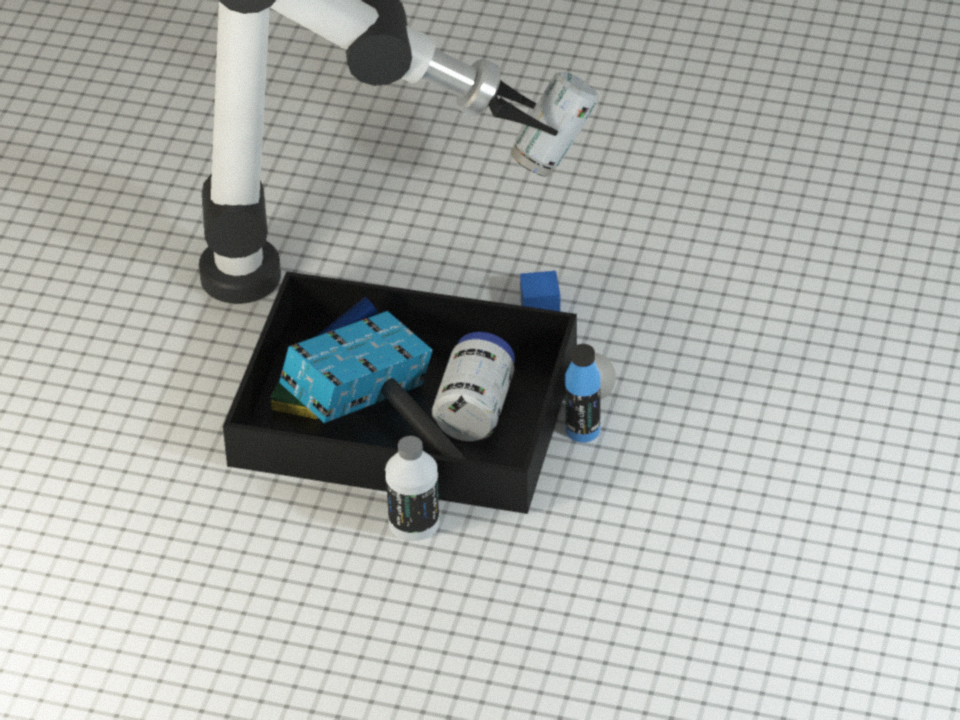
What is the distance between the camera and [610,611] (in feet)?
13.032

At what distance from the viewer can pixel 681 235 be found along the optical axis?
446.9 centimetres

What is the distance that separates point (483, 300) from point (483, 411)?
0.664ft

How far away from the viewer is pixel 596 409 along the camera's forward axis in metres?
4.152

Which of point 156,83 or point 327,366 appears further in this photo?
point 156,83

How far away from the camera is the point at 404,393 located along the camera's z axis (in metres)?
4.180

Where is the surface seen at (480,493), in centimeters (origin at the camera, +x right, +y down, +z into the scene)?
(0.1, 17.0, 408.7)

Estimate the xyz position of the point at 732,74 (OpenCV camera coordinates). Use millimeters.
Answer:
(371, -420, 4721)

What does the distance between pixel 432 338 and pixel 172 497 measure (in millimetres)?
438

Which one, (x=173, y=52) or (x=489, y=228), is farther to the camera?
(x=173, y=52)

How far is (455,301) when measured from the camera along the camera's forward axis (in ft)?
14.031

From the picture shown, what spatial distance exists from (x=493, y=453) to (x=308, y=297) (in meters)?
0.364

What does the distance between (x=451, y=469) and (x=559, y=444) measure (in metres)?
0.182

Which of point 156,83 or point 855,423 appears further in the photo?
point 156,83

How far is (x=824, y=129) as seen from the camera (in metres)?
4.627

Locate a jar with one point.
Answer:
(560, 115)

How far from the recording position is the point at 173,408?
4244 mm

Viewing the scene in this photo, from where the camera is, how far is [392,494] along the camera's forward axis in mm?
4020
